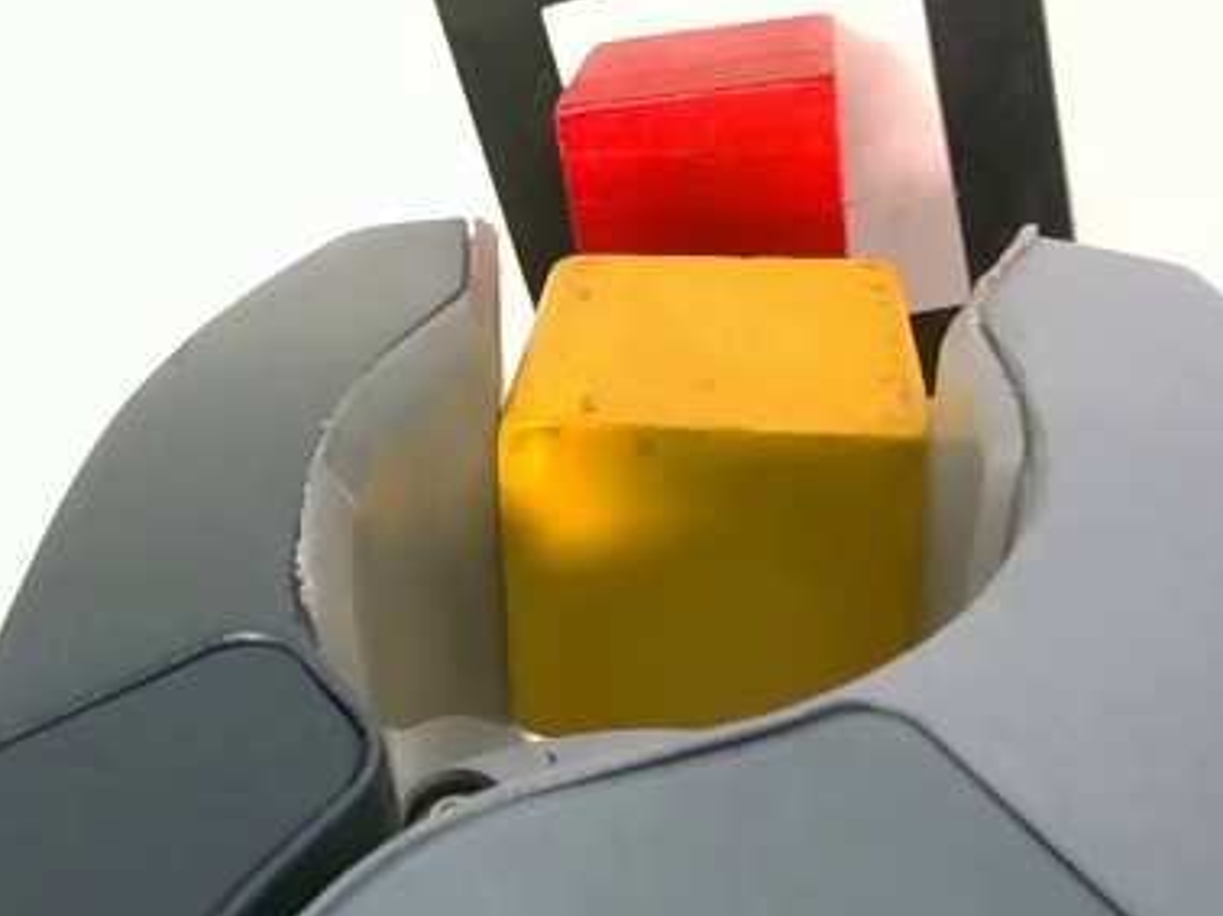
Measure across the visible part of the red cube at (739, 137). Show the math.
True span ~ 4.1 cm
Endpoints: (558, 137), (842, 137)
Span in the image = 842 - 558 = 284 px
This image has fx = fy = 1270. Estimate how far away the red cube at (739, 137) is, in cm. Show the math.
Distance from the camera = focal length * true span / span in the image = 1270 * 4.1 / 284 = 18.3 cm
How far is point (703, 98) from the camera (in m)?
0.180
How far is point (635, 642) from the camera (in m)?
0.119
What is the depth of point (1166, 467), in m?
0.074
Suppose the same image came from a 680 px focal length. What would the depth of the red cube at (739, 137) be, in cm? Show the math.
Distance from the camera = focal length * true span / span in the image = 680 * 4.1 / 284 = 9.8 cm
